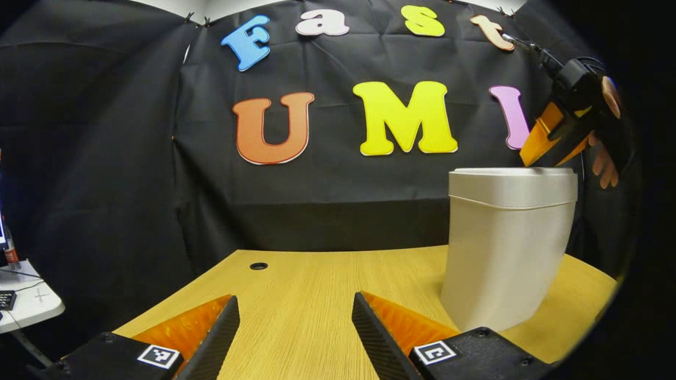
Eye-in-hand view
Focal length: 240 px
Question: When you look at this photo, can you tell me which of the two, the spot at (232, 368) or the spot at (168, 230), is positioned farther away from the camera that took it?
Answer: the spot at (168, 230)

Question: I need to know if the spot at (114, 144) is closer than 19 centimetres to the camera.
Answer: no

Question: Check which of the spot at (150, 238) and the spot at (189, 183) is farther from the camera.
Answer: the spot at (189, 183)

Question: What's the z-distance of the spot at (404, 214) from the camera in cm? A rough figure will do. Say it as you would aloud.
Answer: sixty-eight centimetres

Question: From this vantage point, how far off is the spot at (158, 129) in cm? A rough figure will do. Say it as you would aloud.
Answer: sixty-four centimetres

Question: Estimate the real-world distance between the spot at (404, 214) and the spot at (114, 144). Report lengths in cm. A rough figure will do. Say it as you would aloud.
Answer: ninety-four centimetres

